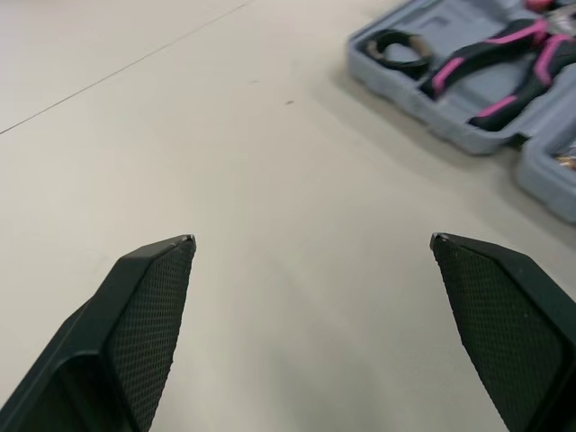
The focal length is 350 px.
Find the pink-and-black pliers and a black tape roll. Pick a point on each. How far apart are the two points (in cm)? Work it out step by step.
Pink-and-black pliers: pixel (525, 36), depth: about 22.2 cm
Black tape roll: pixel (379, 40), depth: about 23.6 cm
Gap in the image plane: about 9.0 cm
Depth gap = 23.6 - 22.2 = 1.4 cm
Distance = sqrt(gap in the image plane^2 + depth gap^2) = sqrt(9.0^2 + 1.4^2) = 9.1 cm
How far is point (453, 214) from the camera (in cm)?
18.1
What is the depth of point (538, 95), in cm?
20.5
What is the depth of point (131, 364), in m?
0.063
